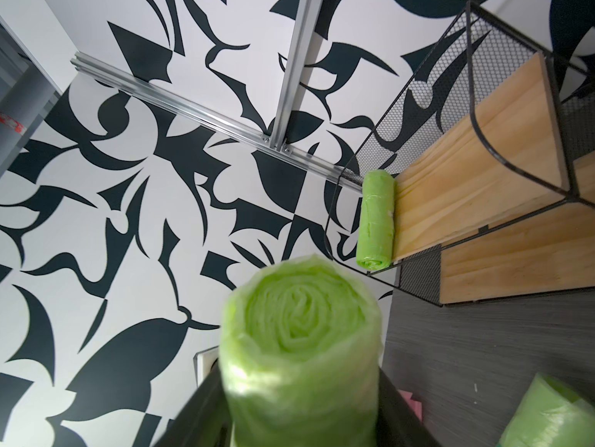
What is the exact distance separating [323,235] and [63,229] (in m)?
0.600

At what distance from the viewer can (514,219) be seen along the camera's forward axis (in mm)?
221

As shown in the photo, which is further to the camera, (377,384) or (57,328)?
(57,328)

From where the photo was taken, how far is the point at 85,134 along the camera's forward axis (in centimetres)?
63.3

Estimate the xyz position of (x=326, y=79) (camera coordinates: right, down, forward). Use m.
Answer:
(0.056, -0.256, 0.490)

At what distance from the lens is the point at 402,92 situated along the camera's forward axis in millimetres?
469

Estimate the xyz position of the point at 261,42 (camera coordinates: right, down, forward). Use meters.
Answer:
(-0.065, -0.304, 0.466)

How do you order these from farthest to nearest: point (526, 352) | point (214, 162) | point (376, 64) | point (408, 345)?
point (214, 162)
point (408, 345)
point (376, 64)
point (526, 352)

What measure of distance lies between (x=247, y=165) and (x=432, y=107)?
45.2 centimetres

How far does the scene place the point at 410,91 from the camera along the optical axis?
45.9 cm

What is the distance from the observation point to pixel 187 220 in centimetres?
63.5

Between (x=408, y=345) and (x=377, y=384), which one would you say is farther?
(x=408, y=345)

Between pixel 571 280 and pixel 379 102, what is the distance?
379 millimetres

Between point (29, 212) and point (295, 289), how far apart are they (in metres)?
0.763

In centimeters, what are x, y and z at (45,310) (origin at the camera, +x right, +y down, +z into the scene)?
(-51.6, 16.5, 53.3)

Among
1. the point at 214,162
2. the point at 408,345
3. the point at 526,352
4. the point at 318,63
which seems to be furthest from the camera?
the point at 214,162

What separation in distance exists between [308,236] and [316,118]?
0.905 ft

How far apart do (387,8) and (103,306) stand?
0.728 m

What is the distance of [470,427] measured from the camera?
1.161 feet

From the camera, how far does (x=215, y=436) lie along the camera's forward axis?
79mm

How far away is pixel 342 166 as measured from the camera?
28.58 inches

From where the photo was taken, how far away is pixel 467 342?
400 millimetres

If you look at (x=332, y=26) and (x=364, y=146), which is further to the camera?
(x=364, y=146)
